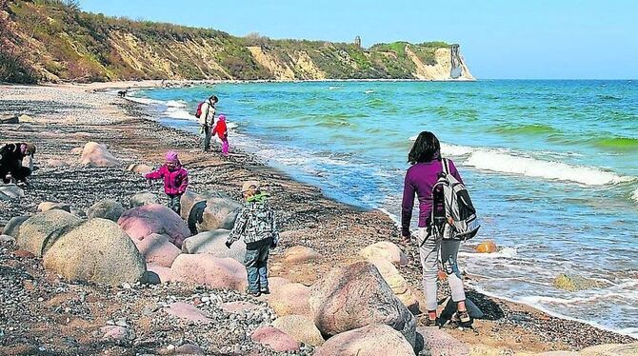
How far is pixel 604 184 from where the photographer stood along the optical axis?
15500 millimetres

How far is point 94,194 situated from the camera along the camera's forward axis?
37.2 ft

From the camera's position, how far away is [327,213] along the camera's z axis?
1180cm

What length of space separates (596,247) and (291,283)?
4.71 metres

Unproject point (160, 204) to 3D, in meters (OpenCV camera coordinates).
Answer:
(-2.07, 0.34, 9.20)

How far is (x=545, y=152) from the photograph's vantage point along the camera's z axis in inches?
864

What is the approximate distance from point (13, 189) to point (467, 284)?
22.3ft

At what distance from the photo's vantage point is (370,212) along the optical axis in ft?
40.4

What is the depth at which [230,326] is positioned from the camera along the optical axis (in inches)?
224

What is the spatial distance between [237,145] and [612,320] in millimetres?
16928

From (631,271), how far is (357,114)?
3195 centimetres

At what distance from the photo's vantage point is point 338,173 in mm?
17219

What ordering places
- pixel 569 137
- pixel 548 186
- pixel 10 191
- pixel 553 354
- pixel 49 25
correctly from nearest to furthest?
pixel 553 354
pixel 10 191
pixel 548 186
pixel 569 137
pixel 49 25

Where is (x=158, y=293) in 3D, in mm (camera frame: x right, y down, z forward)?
(-1432, 1033, 6305)

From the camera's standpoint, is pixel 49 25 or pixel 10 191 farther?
pixel 49 25

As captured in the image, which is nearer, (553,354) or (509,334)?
(553,354)

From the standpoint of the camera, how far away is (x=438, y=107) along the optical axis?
1922 inches

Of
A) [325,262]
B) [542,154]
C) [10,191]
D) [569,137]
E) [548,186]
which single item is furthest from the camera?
[569,137]

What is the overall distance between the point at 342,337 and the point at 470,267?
4016mm

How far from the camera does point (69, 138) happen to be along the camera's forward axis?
2009 cm

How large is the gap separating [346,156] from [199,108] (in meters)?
4.70

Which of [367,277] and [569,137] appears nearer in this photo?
[367,277]

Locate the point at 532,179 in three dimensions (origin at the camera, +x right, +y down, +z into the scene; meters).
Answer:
(5.01, 0.03, 16.55)
